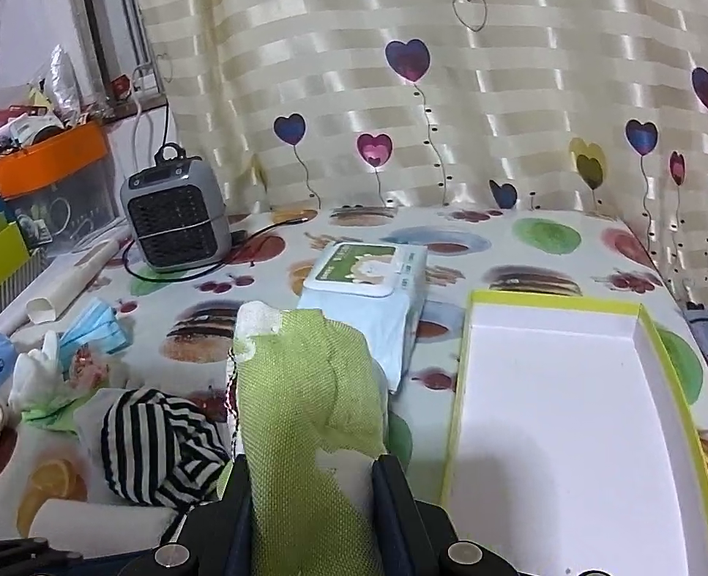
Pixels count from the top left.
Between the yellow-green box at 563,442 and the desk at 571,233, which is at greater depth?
The desk.
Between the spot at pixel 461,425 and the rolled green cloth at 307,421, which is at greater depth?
The spot at pixel 461,425.
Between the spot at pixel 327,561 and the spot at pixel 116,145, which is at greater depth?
The spot at pixel 116,145.
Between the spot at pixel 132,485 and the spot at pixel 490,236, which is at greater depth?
The spot at pixel 490,236.
